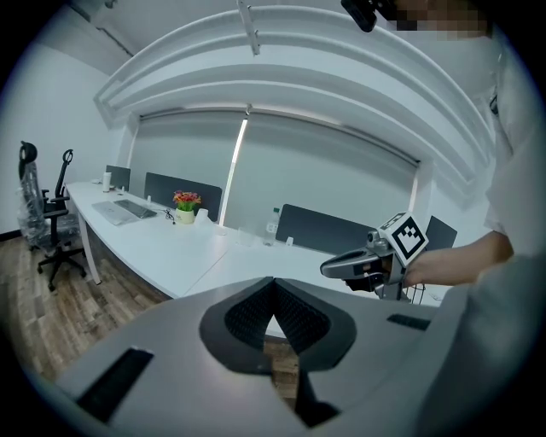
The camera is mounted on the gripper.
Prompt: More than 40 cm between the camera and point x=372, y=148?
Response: Yes.

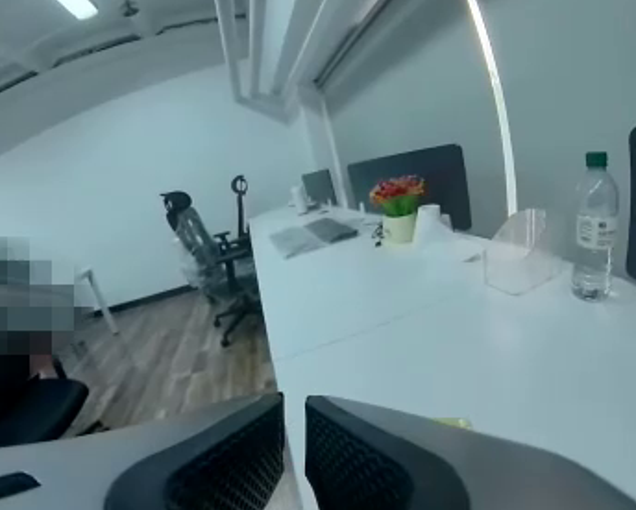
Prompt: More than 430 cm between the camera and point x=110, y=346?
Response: No.

